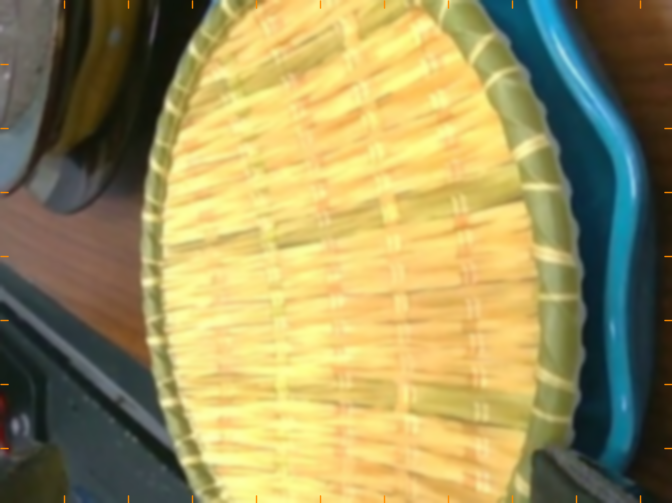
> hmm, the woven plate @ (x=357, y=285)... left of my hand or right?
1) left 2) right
2)
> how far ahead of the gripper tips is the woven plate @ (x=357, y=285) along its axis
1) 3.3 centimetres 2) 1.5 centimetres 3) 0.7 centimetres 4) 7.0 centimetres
4)
